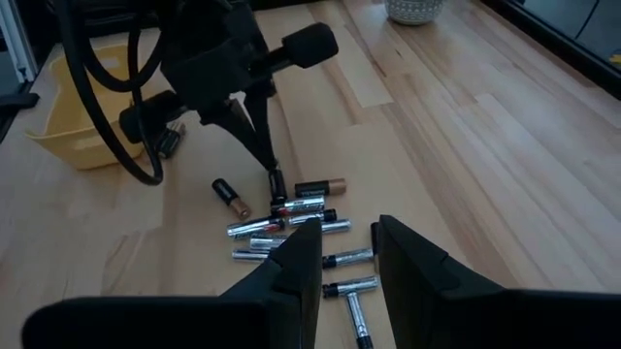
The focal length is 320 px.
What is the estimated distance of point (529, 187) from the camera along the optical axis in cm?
29.8

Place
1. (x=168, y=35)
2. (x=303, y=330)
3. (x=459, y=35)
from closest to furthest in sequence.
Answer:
(x=303, y=330)
(x=168, y=35)
(x=459, y=35)

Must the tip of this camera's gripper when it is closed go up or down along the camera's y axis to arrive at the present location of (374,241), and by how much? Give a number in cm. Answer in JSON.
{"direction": "down", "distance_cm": 3.7}

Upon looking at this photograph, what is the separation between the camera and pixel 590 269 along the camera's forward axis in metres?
0.25

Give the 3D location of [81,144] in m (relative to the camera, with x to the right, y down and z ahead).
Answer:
(-0.223, -0.030, 0.302)

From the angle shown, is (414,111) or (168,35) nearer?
(168,35)

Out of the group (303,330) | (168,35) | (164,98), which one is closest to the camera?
(303,330)

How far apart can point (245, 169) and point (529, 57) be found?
16.28 inches

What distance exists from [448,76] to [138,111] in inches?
14.38

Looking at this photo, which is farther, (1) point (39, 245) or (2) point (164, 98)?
(1) point (39, 245)

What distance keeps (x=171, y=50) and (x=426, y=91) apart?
30.2 cm

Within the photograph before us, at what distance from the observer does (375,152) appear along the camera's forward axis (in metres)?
0.33

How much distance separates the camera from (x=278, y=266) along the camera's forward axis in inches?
2.76

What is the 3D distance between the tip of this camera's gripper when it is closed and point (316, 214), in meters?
0.17

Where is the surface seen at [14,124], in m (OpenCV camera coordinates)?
(-0.373, -0.064, 0.391)

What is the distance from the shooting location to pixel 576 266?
0.25m

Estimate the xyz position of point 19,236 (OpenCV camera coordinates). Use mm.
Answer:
(-271, 55, 290)

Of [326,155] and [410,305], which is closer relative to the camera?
[410,305]

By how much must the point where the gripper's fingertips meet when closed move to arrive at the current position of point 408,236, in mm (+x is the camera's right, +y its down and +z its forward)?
(16, -2, -23)

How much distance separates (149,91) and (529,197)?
0.46 m

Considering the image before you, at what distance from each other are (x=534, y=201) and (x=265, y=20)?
0.47m

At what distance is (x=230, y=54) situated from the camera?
19.8 centimetres

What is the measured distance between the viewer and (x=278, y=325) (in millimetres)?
45

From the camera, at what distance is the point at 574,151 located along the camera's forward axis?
323mm

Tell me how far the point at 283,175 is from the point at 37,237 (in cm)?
23.3

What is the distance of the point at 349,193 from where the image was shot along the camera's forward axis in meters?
0.30

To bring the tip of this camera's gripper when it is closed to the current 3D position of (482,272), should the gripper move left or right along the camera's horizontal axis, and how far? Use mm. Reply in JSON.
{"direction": "right", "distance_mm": 124}
